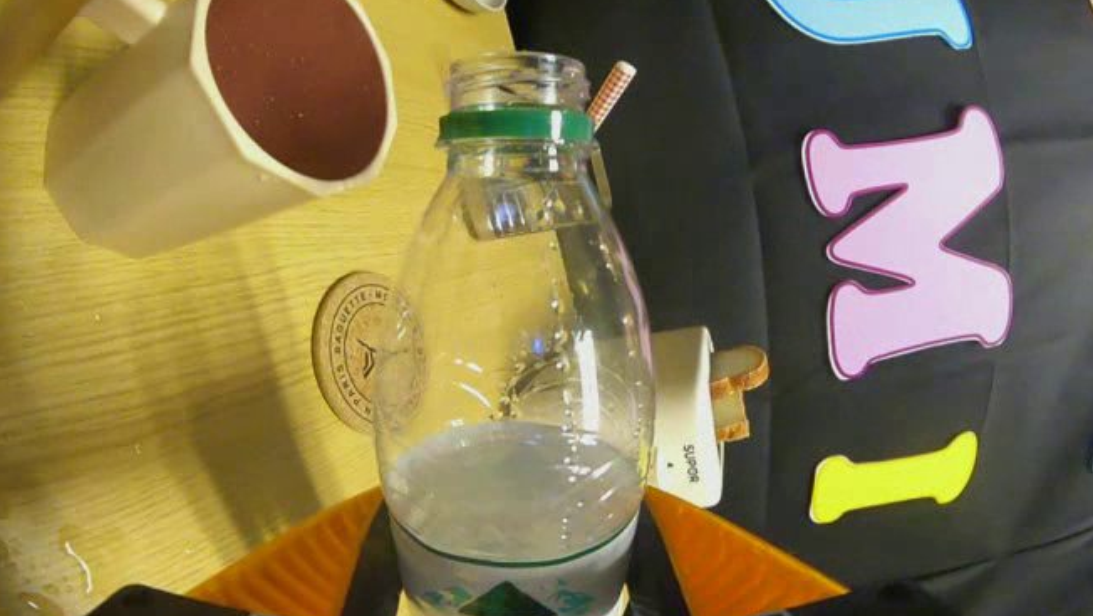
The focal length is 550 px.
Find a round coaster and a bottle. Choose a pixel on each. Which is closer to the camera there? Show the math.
Round coaster: pixel (351, 326), depth ≈ 26.5 cm
Bottle: pixel (515, 356), depth ≈ 9.6 cm
Comparison: 9.6 < 26.5
Closer: bottle
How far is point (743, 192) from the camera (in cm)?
64.1
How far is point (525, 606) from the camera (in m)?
0.096
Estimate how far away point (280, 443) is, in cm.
20.5
